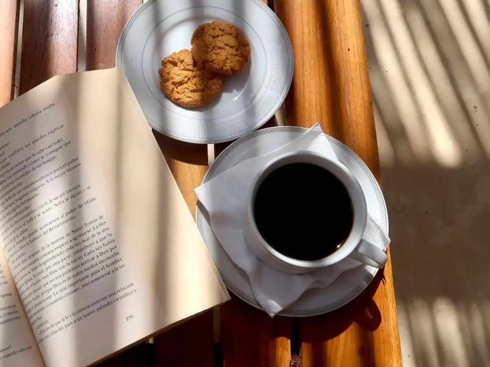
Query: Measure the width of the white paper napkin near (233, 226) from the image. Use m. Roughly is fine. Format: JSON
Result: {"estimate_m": 0.11}
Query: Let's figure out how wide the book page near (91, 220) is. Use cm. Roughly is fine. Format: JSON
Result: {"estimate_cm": 13}
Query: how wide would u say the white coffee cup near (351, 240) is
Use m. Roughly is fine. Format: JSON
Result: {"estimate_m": 0.08}
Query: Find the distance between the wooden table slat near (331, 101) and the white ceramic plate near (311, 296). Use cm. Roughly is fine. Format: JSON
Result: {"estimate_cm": 16}
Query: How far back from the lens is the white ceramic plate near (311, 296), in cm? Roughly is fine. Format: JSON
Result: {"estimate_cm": 61}
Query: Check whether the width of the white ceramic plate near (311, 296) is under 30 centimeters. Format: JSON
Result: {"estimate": true}
